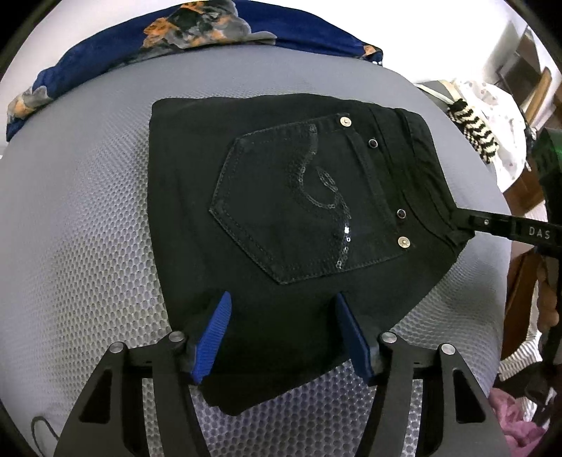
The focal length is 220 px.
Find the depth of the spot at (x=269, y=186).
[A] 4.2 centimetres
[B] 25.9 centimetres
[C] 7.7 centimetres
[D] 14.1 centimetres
D
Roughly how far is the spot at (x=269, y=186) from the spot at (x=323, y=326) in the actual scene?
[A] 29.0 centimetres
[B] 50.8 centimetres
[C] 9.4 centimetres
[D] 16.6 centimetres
C
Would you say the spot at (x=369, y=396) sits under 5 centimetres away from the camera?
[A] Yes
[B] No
B
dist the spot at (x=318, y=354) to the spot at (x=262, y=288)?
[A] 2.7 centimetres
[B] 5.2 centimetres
B
